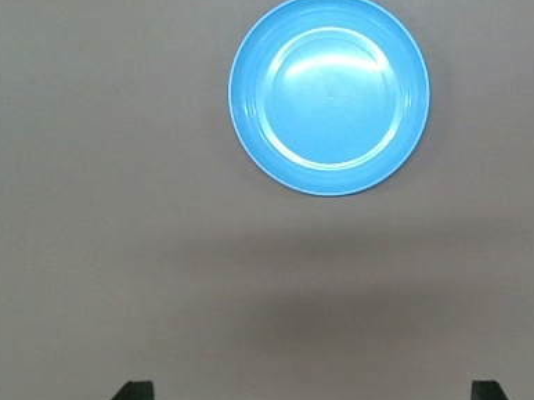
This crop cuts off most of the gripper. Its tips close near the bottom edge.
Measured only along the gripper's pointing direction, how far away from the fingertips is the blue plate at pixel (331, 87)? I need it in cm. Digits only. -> 39.3
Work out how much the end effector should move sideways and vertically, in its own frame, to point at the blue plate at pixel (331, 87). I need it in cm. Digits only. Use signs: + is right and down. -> -0.8, -13.2
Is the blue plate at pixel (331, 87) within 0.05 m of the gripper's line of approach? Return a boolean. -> False
